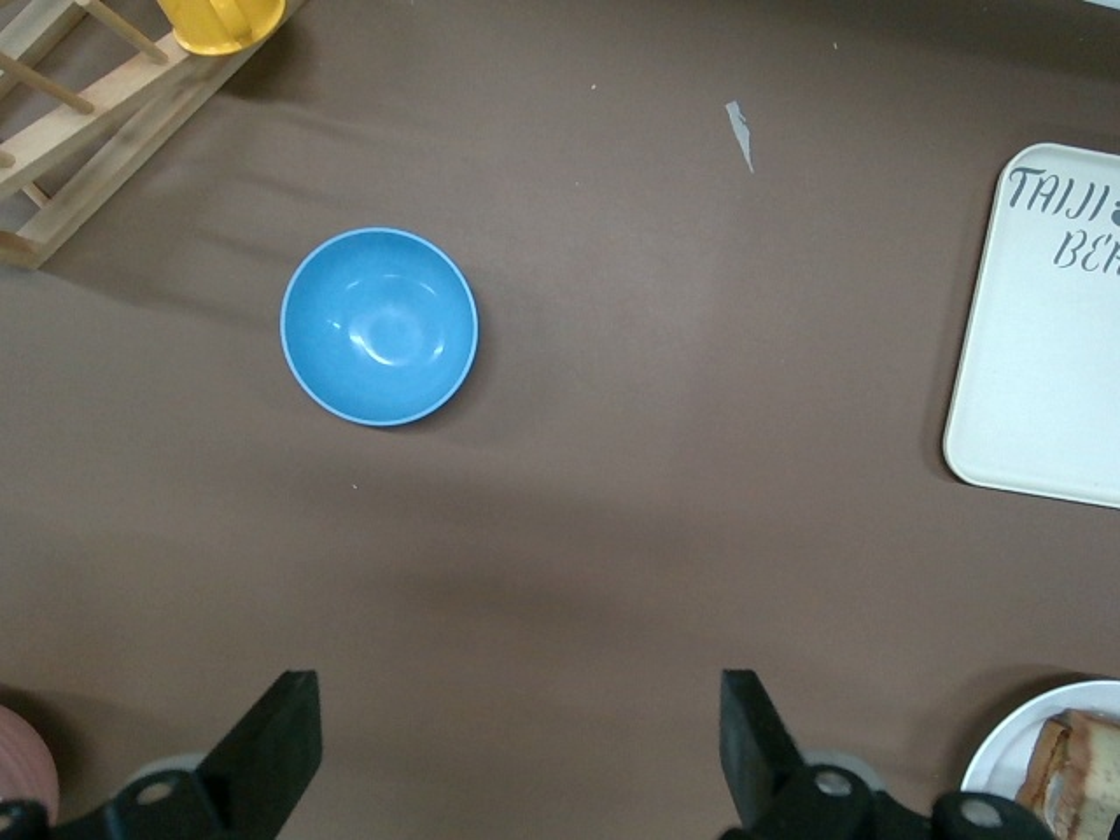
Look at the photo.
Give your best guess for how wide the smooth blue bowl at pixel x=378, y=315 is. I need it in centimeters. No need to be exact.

Probably around 13 centimeters.

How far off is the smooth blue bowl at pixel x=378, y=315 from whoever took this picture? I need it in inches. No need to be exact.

Approximately 20 inches.

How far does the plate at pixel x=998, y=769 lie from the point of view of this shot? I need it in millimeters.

549 millimeters from the camera.

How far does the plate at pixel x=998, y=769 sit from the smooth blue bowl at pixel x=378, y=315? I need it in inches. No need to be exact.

Looks like 24 inches.

